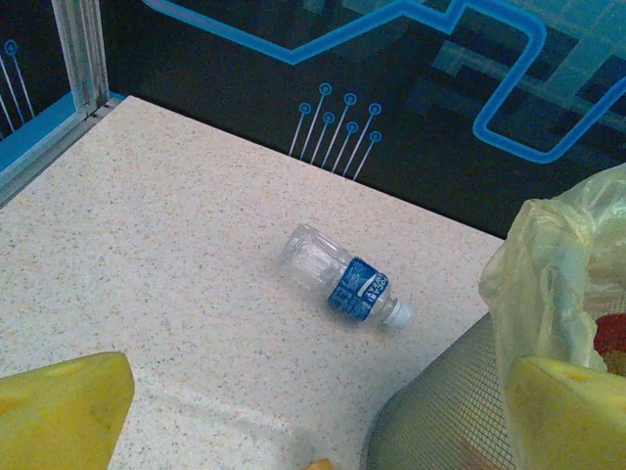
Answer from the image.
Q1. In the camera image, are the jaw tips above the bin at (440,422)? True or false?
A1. true

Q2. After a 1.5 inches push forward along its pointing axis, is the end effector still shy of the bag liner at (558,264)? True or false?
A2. true

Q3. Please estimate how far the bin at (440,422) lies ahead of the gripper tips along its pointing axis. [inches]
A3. 4 inches

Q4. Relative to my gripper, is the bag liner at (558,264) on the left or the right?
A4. right

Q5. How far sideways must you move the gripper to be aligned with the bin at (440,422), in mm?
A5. right by 82 millimetres

